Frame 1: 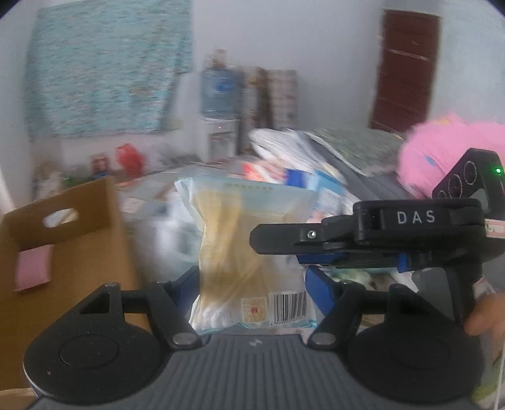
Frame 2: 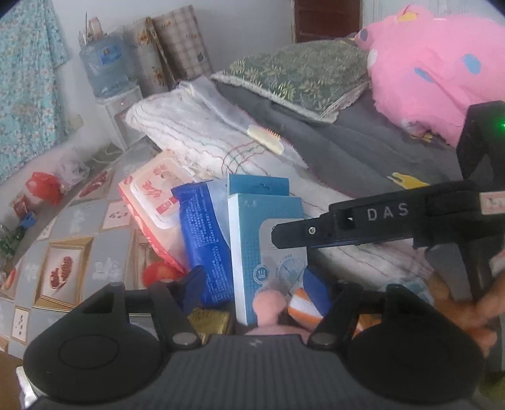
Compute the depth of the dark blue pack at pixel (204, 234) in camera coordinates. Approximately 0.21 m
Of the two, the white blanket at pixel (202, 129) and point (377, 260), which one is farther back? The white blanket at pixel (202, 129)
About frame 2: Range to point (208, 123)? Approximately 0.33 m
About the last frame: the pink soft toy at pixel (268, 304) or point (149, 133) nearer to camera The pink soft toy at pixel (268, 304)
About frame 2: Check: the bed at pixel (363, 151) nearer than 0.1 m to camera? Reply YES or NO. NO
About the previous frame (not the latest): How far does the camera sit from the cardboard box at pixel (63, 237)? Approximately 0.39 m
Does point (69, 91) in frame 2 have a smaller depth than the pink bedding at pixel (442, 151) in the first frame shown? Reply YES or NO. NO
